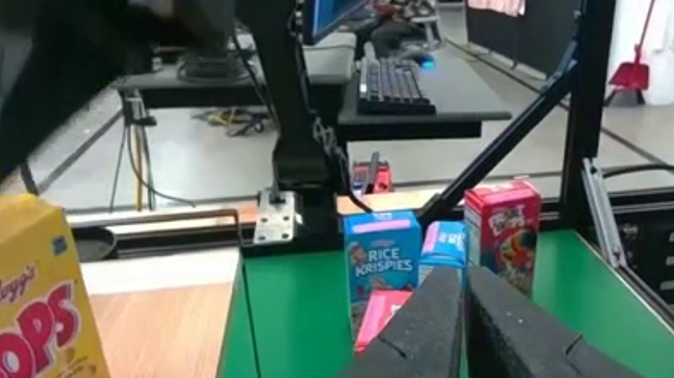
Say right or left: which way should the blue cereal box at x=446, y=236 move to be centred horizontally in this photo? left
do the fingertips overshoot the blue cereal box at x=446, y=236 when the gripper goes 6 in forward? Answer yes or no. no
